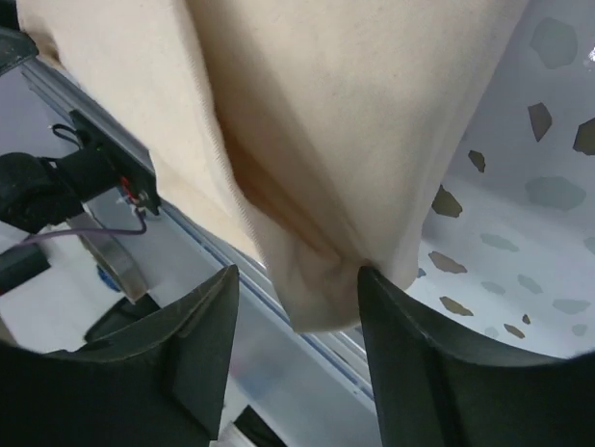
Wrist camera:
Input: Please report the distance between the lens and pixel (67, 56). Tell me briefly.
Output: By my estimate, pixel (67, 56) is 0.227 metres from the camera.
Input: I want to know how far pixel (449, 244) is from the camera. Tell me briefly.
Output: In camera coordinates, pixel (449, 244) has a depth of 0.191 metres.
Input: Kindly provide the distance between pixel (396, 139) and pixel (511, 42). Tell me briefly.
Output: The distance of pixel (396, 139) from pixel (511, 42) is about 0.063 metres.
Input: Am I right that pixel (47, 333) is closer to the camera than pixel (396, 139), or not?
Output: No
Input: Pixel (142, 120) — depth? Tell me briefly.
Output: The z-distance from the camera to pixel (142, 120) is 0.193 metres.
